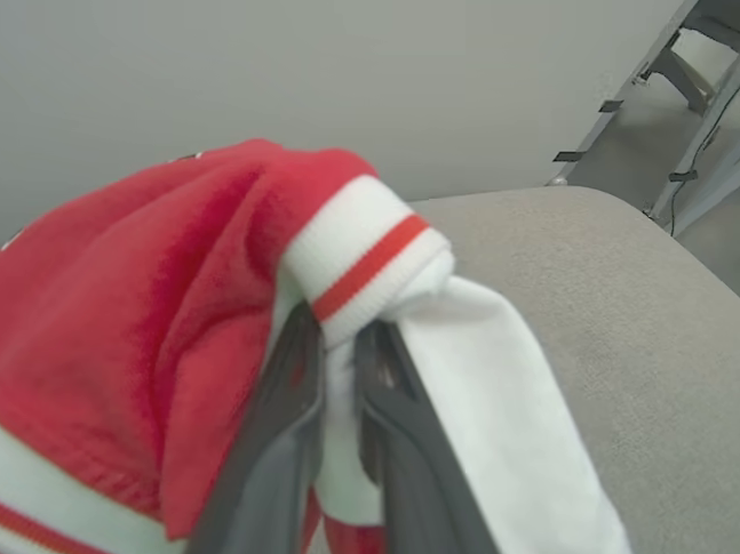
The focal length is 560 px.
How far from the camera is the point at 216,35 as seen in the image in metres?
0.457

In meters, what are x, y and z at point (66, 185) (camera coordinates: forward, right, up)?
(0.493, -0.281, 0.085)

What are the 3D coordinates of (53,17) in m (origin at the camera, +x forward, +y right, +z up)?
(0.388, -0.233, 0.192)

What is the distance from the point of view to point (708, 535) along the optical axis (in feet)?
1.253

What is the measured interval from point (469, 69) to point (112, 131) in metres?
0.380

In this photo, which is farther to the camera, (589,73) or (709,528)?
(589,73)

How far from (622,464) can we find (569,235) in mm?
257

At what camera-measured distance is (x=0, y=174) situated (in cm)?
45.5

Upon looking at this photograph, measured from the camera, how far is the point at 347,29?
511 millimetres

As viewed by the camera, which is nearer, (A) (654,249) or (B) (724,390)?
(B) (724,390)

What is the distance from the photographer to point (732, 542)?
38.7cm

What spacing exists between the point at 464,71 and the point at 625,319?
0.309 m

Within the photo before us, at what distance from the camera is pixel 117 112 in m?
0.465

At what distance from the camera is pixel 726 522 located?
0.397 m

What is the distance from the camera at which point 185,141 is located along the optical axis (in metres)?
0.518

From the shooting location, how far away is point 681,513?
15.09 inches

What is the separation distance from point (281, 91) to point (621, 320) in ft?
1.230

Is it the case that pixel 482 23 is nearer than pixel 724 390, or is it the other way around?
pixel 724 390

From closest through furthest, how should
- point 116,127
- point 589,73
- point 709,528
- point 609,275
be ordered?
point 709,528 < point 116,127 < point 609,275 < point 589,73

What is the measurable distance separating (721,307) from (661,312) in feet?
0.321

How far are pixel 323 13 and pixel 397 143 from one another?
0.653 ft

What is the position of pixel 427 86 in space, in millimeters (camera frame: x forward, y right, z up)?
(614, 61, 207)

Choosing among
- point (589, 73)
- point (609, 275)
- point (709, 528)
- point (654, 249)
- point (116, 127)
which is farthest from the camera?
point (589, 73)
